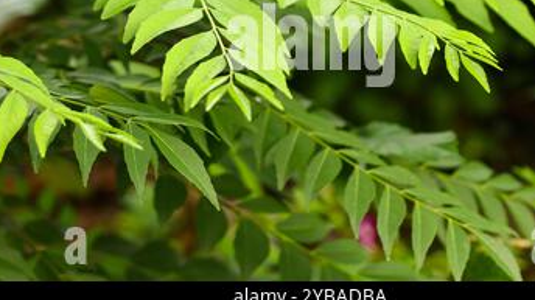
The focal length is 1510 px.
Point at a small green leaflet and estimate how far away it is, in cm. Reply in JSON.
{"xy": [185, 162], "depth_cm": 54.3}
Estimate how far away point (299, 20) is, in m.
0.652
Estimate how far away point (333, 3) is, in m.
0.549
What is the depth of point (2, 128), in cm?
50.2
